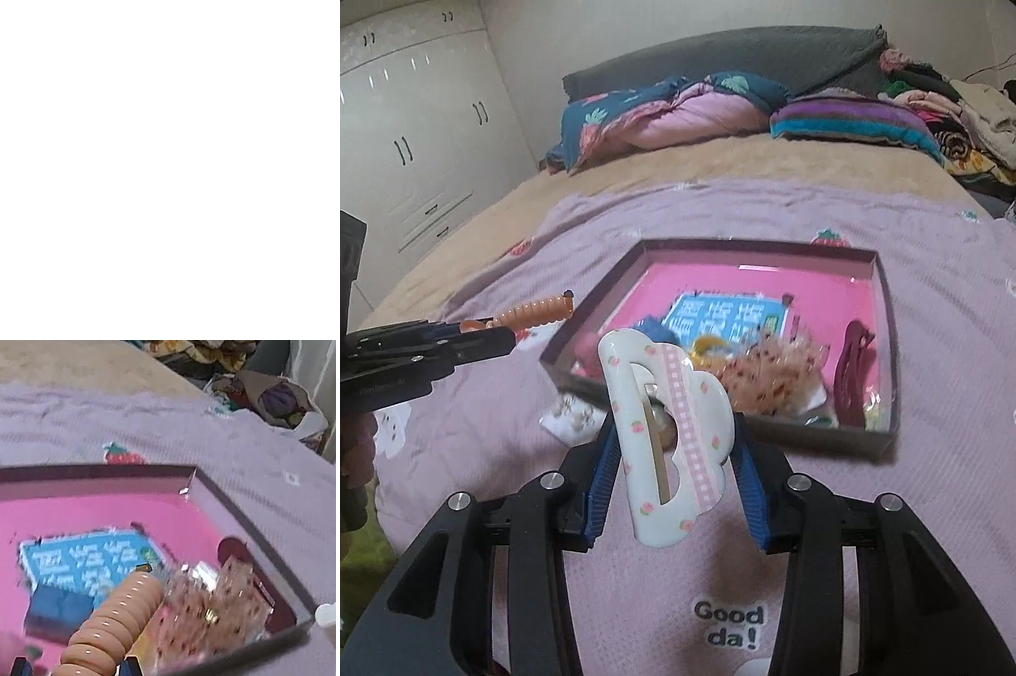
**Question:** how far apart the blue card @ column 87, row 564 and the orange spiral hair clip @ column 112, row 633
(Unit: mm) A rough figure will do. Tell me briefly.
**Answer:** ~201 millimeters

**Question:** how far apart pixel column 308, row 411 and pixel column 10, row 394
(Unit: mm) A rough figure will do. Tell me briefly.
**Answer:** ~1418 millimeters

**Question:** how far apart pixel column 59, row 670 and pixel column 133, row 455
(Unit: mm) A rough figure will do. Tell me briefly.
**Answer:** ~416 millimeters

